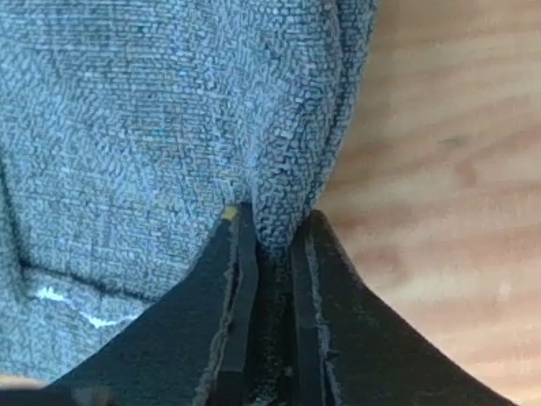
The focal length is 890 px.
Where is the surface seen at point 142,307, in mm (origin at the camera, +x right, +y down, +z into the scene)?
(-24, 20, 172)

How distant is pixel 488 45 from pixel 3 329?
10.9 cm

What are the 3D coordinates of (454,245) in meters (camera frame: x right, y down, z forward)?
(0.035, 0.008, 0.169)

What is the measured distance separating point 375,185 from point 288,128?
0.111 feet

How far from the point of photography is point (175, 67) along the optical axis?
0.151m

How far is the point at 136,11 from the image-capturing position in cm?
14.9

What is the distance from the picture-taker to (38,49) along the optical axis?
0.510 feet

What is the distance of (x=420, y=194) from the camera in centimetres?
16.5

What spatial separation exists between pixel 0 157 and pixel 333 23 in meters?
0.073

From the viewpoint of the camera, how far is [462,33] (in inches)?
5.81

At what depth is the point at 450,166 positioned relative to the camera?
0.527 feet

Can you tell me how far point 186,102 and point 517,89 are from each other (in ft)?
0.188

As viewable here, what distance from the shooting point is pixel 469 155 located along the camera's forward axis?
15.9 centimetres

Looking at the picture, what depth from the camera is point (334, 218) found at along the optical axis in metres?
0.170

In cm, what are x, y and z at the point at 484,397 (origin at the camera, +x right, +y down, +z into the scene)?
(2.0, 1.8, 8.3)

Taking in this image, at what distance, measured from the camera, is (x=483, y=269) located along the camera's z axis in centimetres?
17.0

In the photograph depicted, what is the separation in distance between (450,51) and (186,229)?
57mm

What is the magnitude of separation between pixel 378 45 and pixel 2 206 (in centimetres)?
7.7
